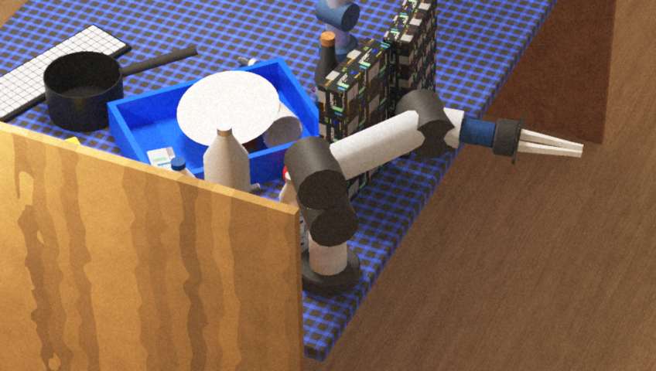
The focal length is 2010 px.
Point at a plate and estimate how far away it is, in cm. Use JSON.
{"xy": [229, 103], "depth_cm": 426.9}
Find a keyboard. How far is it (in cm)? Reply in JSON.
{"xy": [29, 74], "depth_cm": 445.5}
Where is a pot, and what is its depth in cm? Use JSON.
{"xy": [92, 86], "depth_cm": 444.0}
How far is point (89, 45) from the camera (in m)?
4.54
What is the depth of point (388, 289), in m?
5.08
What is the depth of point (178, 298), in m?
3.69
